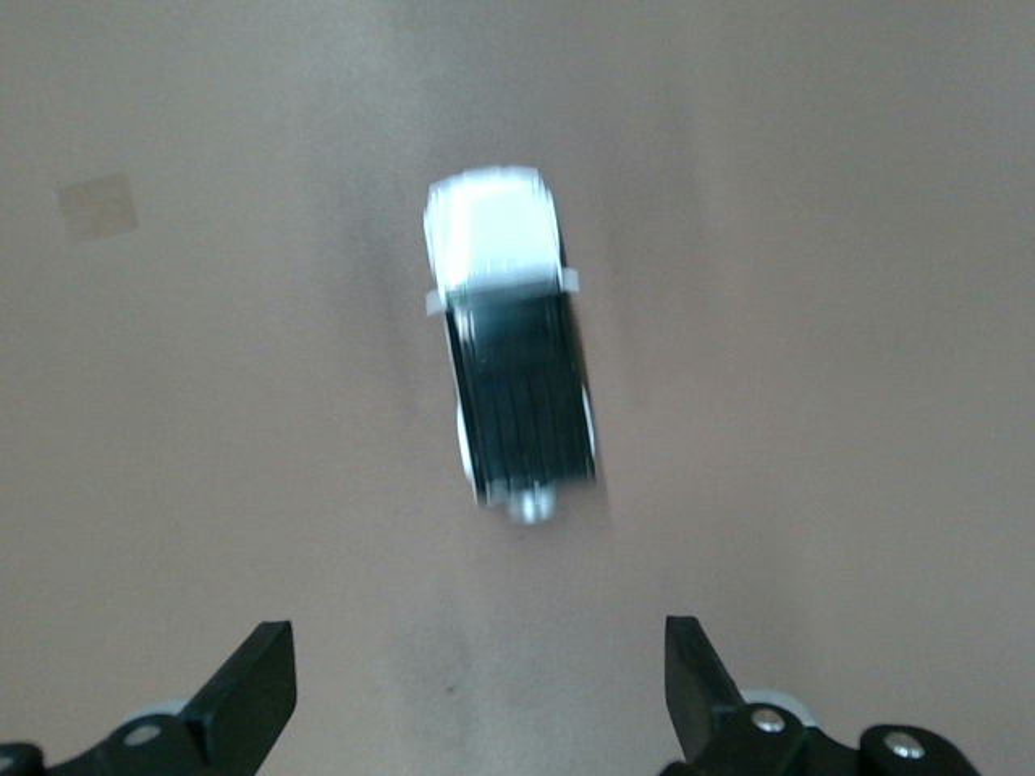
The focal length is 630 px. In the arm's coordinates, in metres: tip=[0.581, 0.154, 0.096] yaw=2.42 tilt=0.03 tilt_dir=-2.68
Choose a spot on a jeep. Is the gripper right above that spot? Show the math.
Jeep: at (513, 367)
Where the gripper would land: (496, 526)
Offset right in the picture ≈ 0.009 m
Offset up in the picture ≈ 0.068 m
Picture right, in the arm's axes = (cos(yaw), sin(yaw)) = (cos(2.42), sin(2.42)) = (-0.751, 0.661)
Picture up, in the arm's axes = (-sin(yaw), cos(yaw)) = (-0.661, -0.751)
Move = offset right * picture right + offset up * picture up = 0.009 * (-0.751, 0.661) + 0.068 * (-0.661, -0.751) = (-0.052, -0.045) m
Target = tip + move = (0.581, 0.154) + (-0.052, -0.045) = (0.529, 0.109) m
Length of the move = sqrt((-0.052)^2 + (-0.045)^2) = 0.069 m
Lined up (within 0.02 m)? 0.069 >= 0.02, so no
